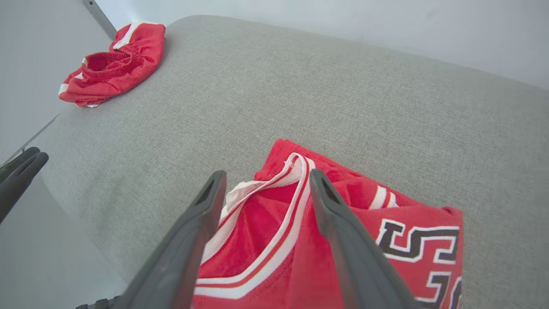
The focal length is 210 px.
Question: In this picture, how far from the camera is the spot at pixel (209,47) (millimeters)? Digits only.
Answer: 399

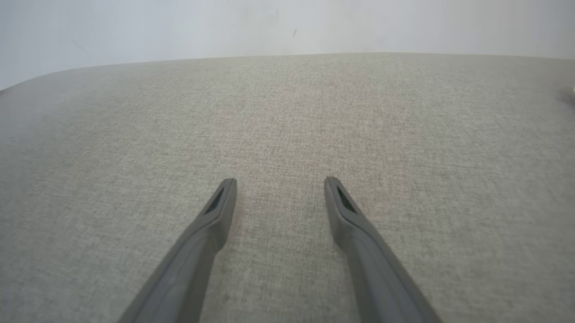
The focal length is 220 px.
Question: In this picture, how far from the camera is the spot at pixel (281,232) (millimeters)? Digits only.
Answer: 98

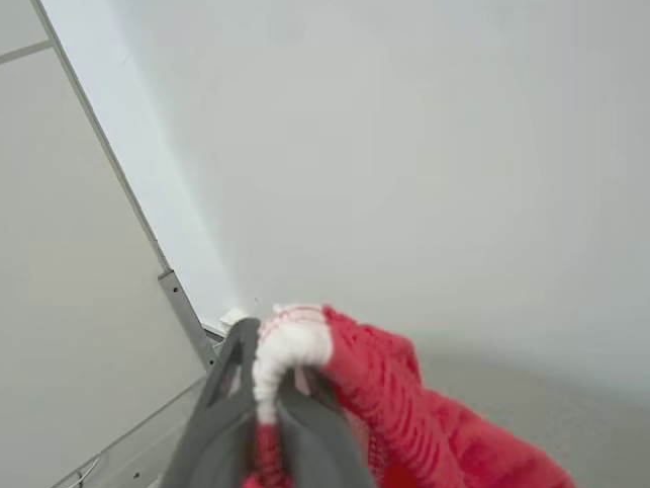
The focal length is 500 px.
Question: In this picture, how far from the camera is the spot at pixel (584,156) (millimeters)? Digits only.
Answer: 501

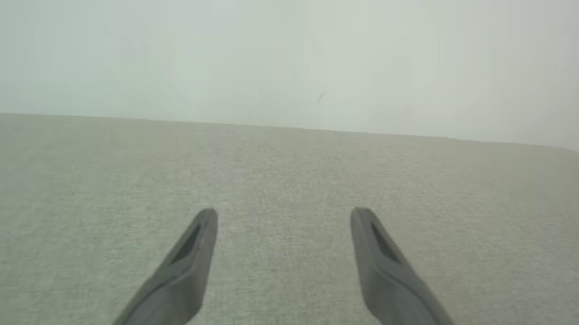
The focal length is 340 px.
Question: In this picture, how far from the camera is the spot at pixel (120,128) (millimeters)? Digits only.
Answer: 340

